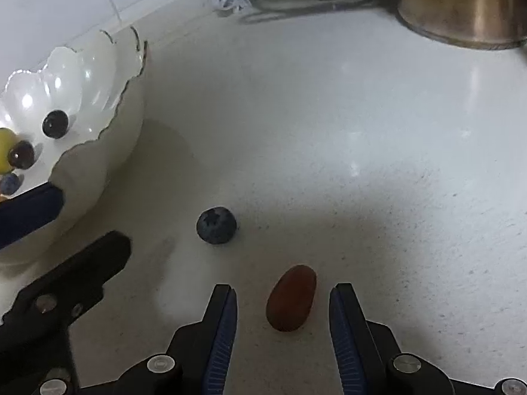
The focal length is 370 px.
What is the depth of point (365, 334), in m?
0.084
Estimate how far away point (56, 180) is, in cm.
17.1
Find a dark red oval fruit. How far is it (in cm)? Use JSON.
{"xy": [291, 306], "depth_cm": 15.7}
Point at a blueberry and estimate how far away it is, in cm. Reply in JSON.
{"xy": [216, 226], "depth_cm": 19.6}
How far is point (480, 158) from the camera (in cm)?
20.5
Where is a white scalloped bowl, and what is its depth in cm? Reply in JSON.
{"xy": [110, 120], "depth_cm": 20.1}
